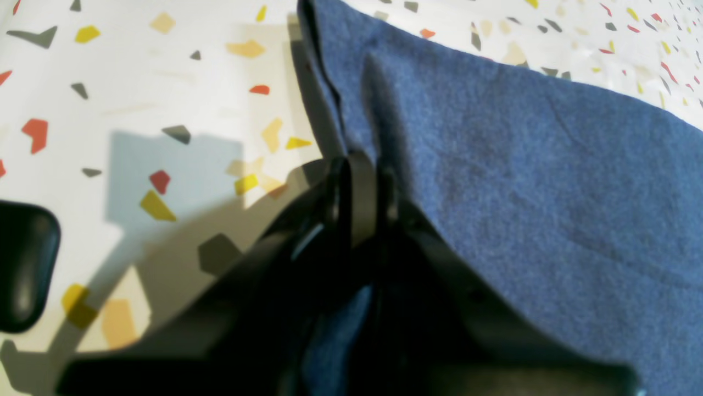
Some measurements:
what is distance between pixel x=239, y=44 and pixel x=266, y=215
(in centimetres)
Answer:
They're about 9.7 centimeters apart.
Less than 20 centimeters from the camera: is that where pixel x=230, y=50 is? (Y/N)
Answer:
Y
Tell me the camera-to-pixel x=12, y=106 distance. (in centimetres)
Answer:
About 12.7 centimeters.
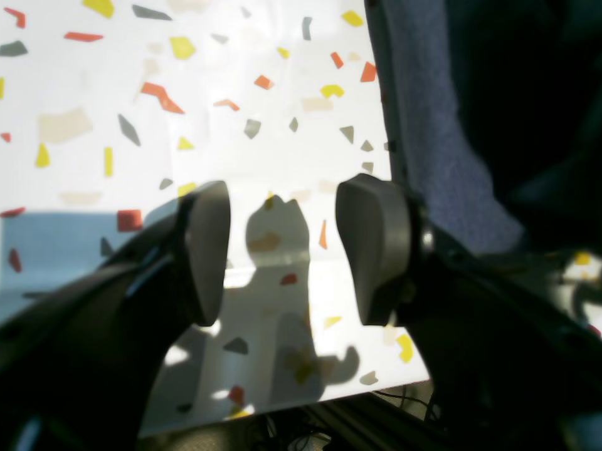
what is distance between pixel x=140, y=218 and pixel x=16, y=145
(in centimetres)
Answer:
They're about 5.2 centimeters apart.
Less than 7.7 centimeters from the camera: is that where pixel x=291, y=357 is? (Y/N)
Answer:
N
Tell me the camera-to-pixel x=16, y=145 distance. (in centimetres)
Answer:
About 12.7 centimeters.
